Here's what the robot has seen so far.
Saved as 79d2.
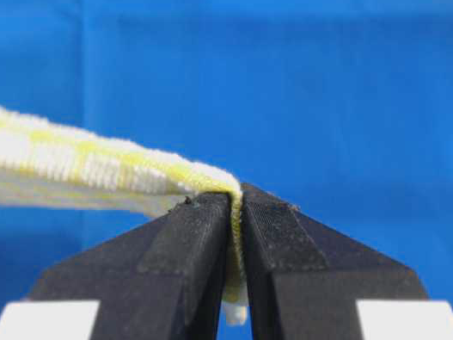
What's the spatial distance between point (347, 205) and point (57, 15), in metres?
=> 0.217 m
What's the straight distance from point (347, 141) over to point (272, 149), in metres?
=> 0.050 m
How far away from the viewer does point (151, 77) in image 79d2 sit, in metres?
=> 0.342 m
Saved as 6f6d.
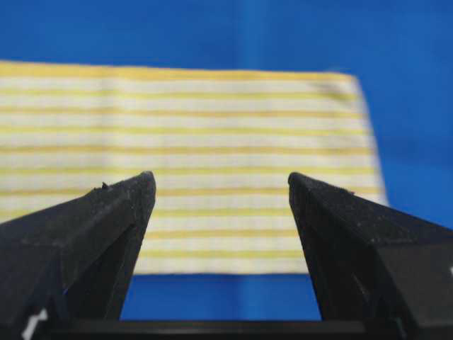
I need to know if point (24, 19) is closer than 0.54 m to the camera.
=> yes
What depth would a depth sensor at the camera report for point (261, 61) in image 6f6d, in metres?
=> 0.313 m
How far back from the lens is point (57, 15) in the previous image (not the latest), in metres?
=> 0.349 m
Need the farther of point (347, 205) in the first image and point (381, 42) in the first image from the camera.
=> point (381, 42) in the first image
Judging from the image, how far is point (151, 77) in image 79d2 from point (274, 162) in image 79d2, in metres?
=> 0.093 m
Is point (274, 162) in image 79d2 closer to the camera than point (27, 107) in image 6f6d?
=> no
